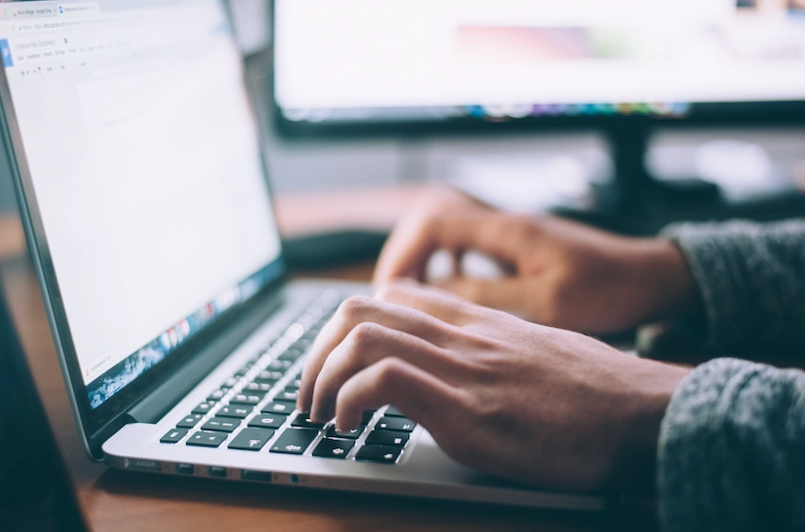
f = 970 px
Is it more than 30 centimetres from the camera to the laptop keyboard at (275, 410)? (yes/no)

yes

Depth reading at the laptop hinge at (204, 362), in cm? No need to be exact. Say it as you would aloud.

forty-nine centimetres

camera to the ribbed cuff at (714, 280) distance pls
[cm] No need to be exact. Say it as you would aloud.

fifty-three centimetres

